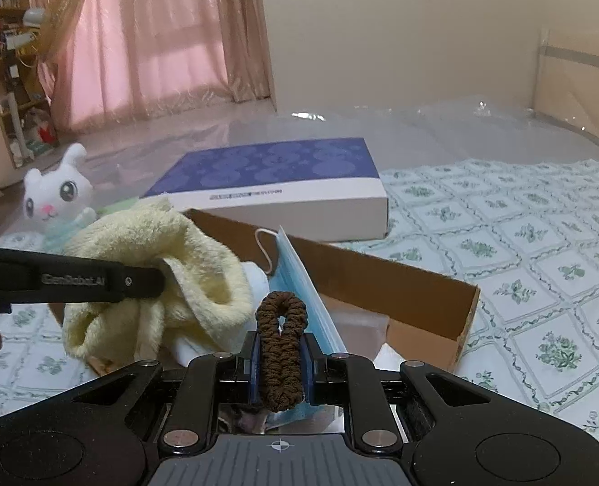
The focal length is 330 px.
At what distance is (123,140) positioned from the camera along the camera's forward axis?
1335mm

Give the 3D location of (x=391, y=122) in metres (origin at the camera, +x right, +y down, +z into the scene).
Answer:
(0.273, -0.356, 0.934)

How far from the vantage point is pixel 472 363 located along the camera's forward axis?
0.808 feet

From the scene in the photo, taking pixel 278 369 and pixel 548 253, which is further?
pixel 548 253

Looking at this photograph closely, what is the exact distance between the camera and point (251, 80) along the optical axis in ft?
5.688

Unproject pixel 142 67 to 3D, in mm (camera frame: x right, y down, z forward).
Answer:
(-902, -1046, 1639)

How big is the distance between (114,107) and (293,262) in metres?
2.020

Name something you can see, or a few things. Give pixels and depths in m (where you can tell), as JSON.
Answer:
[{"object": "brown knitted hair tie", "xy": [281, 345]}, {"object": "green patterned sheet", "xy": [553, 264], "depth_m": 0.329}, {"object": "blue face mask", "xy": [303, 291]}, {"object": "towel", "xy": [203, 265], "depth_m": 0.204}]

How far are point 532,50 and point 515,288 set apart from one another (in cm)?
152.4

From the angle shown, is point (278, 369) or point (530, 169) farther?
point (530, 169)

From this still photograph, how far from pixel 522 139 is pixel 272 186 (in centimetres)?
79.6

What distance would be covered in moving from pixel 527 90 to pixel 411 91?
2.139ft

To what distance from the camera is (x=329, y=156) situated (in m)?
0.529

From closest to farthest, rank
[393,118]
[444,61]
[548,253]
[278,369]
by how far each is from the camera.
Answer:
[278,369] < [548,253] < [393,118] < [444,61]

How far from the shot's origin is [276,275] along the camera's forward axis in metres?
0.325

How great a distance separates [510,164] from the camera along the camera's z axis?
0.620m

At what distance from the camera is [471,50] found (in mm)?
1122

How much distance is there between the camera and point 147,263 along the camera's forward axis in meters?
0.188
